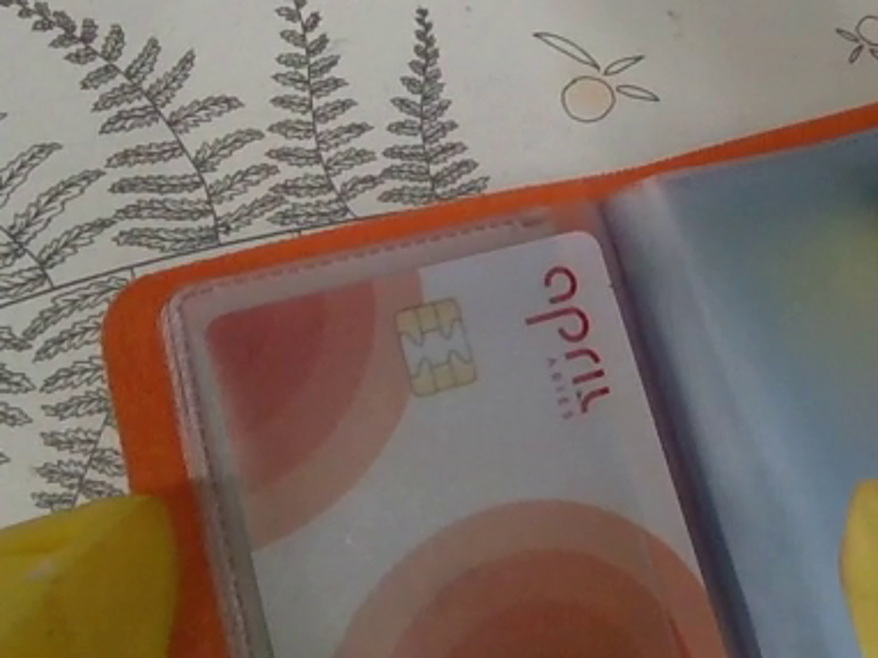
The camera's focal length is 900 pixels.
sideways move to the card holder @ <784, 341> = 40 millimeters right
the pink card @ <440, 502> lateral position vs fingertips = 9 millimeters left
the card holder @ <784, 341> z distance from camera = 128 millimeters
